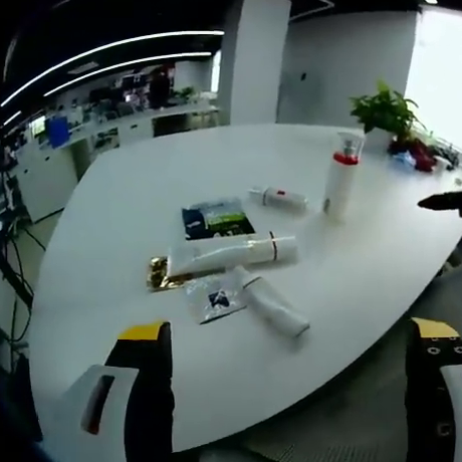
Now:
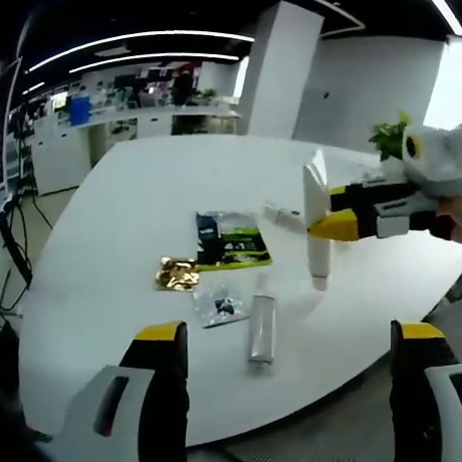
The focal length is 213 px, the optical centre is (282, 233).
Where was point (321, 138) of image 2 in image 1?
[304, 118]
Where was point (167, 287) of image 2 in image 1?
[160, 288]
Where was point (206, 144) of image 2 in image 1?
[187, 140]
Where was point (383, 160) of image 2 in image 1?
[367, 132]
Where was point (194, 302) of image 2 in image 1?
[187, 299]
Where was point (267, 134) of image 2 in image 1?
[249, 123]
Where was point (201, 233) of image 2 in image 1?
[188, 227]
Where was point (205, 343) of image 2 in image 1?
[203, 339]
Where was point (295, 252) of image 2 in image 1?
[286, 233]
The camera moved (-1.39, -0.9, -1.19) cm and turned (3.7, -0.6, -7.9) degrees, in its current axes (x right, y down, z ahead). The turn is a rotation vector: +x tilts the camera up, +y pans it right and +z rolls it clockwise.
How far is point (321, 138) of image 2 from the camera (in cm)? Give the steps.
Same point in image 1: (304, 118)
Lens distortion: too large to triangulate
Estimated depth: about 304.2 cm
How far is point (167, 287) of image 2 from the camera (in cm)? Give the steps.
Same point in image 1: (160, 288)
Lens distortion: too large to triangulate
Estimated depth: about 25.3 cm
